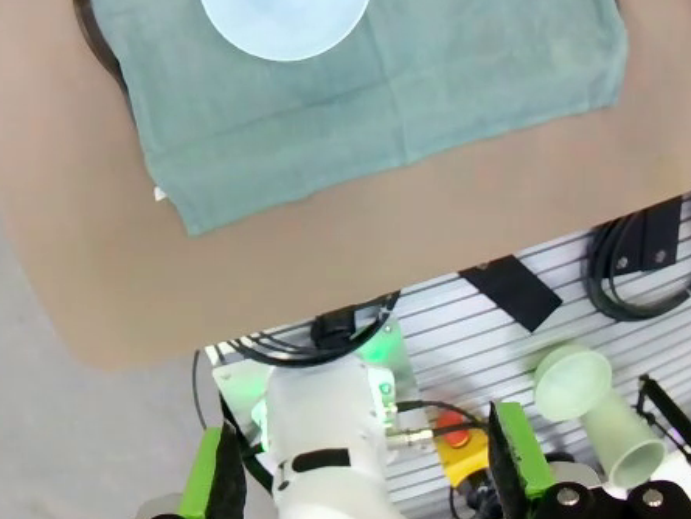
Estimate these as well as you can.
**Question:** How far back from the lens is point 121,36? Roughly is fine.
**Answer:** 0.38 meters

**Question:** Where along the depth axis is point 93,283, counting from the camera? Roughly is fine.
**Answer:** 0.47 meters

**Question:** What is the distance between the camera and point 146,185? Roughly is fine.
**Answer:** 0.44 meters

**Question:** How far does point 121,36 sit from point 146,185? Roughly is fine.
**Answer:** 0.12 meters

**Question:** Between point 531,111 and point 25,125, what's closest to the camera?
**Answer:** Point 25,125

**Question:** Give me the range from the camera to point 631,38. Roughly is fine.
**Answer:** 0.45 meters

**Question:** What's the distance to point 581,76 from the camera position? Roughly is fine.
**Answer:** 0.46 meters

